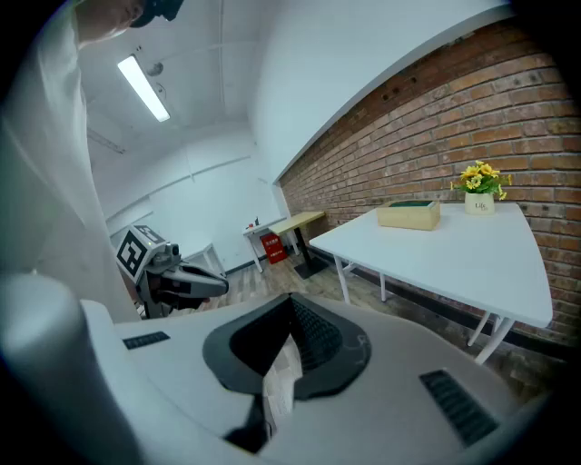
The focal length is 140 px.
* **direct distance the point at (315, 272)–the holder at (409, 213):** 5.0 feet
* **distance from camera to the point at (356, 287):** 4.1 feet
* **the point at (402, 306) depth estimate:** 2.7 feet
